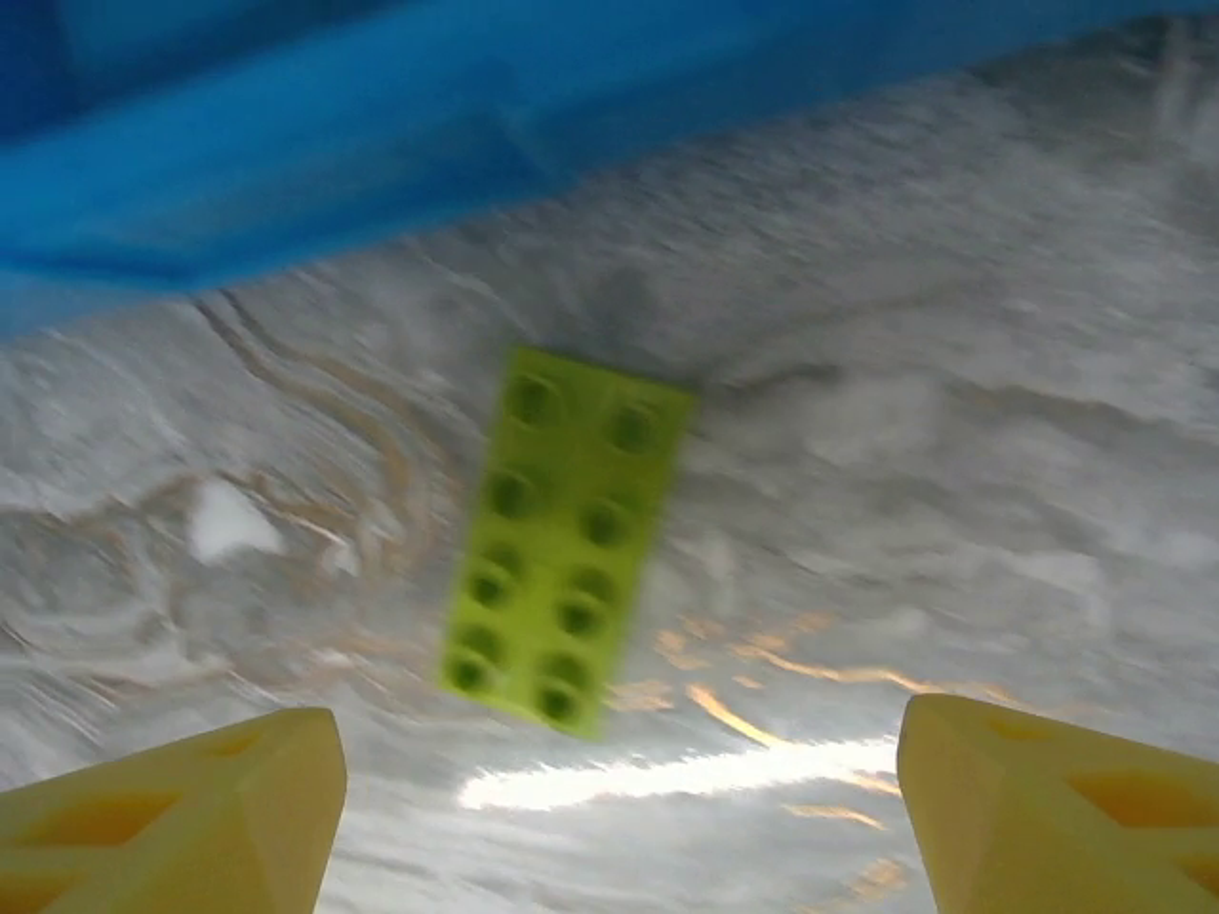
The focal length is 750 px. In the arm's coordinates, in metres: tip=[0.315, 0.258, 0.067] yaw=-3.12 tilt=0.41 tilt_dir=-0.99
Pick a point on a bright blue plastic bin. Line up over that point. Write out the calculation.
Bright blue plastic bin: at (197, 143)
Going straight down, the gripper lands at: (678, 615)
Gap right in the image: about -0.049 m
Gap up in the image: about 0.075 m
Image right, in the arm's axes = (cos(yaw), sin(yaw)) = (cos(-3.12), sin(-3.12)) = (-1.000, -0.022)
Image up, in the arm's axes = (-sin(yaw), cos(yaw)) = (0.022, -1.000)
Move = gap right * image right + gap up * image up = -0.049 * (-1.000, -0.022) + 0.075 * (0.022, -1.000) = (0.051, -0.074) m
Target = tip + move = (0.315, 0.258) + (0.051, -0.074) = (0.366, 0.184) m
Distance to move = sqrt(0.051^2 + (-0.074)^2) = 0.090 m
Already lined up (within 0.02 m)? 0.090 >= 0.02, so no
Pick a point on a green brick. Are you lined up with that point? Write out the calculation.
Green brick: at (585, 438)
Going straight down, the gripper lands at: (678, 615)
Gap right in the image: about -0.012 m
Gap up in the image: about 0.036 m
Image right, in the arm's axes = (cos(yaw), sin(yaw)) = (cos(-3.12), sin(-3.12)) = (-1.000, -0.022)
Image up, in the arm's axes = (-sin(yaw), cos(yaw)) = (0.022, -1.000)
Move = gap right * image right + gap up * image up = -0.012 * (-1.000, -0.022) + 0.036 * (0.022, -1.000) = (0.013, -0.036) m
Target = tip + move = (0.315, 0.258) + (0.013, -0.036) = (0.328, 0.222) m
Distance to move = sqrt(0.013^2 + (-0.036)^2) = 0.038 m
Lined up (within 0.02 m)? 0.038 >= 0.02, so no
